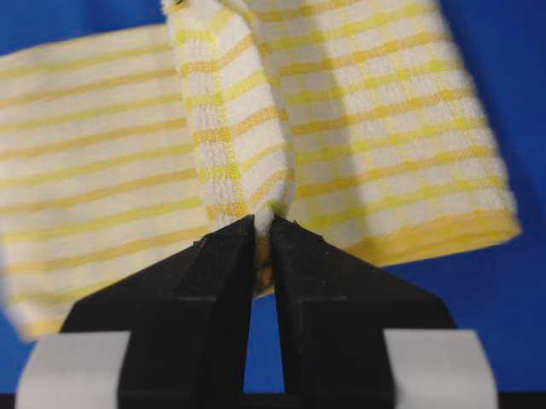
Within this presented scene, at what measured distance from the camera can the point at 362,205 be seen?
208 mm

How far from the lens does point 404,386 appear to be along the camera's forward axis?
7.8 cm

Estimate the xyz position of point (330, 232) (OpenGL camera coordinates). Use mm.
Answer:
(23, -7, -206)

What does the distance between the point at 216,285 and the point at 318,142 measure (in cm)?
12.9

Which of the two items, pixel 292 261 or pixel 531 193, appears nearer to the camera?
pixel 292 261

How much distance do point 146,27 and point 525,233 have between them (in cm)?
19.7

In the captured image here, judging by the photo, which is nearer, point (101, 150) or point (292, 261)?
point (292, 261)

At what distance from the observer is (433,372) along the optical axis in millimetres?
77

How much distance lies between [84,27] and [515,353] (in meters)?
0.251

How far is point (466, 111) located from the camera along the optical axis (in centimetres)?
21.9

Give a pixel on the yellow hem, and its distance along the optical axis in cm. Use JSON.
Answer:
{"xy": [436, 239], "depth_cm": 20.7}

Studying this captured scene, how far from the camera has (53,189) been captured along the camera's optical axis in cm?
24.8

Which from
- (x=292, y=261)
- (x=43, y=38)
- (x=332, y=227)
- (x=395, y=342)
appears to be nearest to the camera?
(x=395, y=342)

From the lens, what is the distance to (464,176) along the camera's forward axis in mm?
215

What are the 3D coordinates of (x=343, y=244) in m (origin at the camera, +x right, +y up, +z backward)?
(0.027, -0.012, -0.205)

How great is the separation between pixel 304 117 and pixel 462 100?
63mm

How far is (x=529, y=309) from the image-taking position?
224mm

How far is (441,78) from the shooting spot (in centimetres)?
22.6
